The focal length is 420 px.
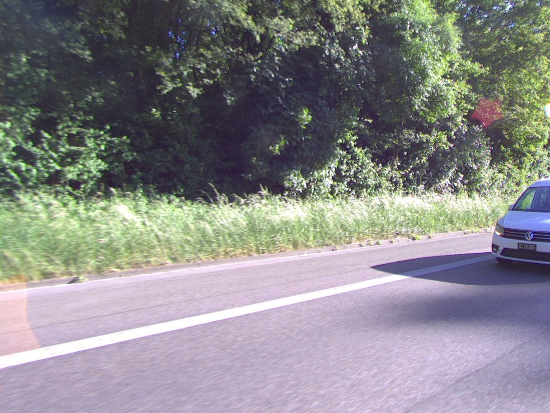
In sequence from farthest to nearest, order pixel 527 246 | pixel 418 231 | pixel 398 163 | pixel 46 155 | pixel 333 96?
pixel 398 163 > pixel 333 96 > pixel 418 231 > pixel 46 155 > pixel 527 246

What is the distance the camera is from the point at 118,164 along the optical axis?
11.2 metres

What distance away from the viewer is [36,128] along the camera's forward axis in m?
11.6

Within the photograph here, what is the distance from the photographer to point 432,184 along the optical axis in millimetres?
19983

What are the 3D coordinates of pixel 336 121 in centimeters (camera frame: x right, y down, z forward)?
(197, -263, 1335)

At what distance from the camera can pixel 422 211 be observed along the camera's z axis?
13260mm

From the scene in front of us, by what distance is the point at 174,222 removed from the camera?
915 centimetres

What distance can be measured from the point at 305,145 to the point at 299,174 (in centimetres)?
243

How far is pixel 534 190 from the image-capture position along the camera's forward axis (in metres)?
8.89

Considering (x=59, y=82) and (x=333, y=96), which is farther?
(x=333, y=96)

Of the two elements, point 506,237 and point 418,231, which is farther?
point 418,231

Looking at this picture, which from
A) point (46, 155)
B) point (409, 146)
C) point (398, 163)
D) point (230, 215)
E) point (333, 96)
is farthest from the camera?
point (409, 146)

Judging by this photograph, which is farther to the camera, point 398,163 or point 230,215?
point 398,163

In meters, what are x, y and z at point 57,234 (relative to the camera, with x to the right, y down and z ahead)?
(-3.74, 0.46, 7.64)

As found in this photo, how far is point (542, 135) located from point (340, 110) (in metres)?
17.5

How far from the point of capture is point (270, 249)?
943 centimetres

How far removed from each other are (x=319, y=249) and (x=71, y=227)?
5.26m

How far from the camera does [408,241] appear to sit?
37.5ft

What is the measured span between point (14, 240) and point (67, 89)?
5.13m

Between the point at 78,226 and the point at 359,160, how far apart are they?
37.3 feet

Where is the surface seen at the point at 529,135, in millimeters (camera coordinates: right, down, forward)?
(15529, -4138, 24802)

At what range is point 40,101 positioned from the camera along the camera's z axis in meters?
11.1

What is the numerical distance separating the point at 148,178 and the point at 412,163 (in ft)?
38.9
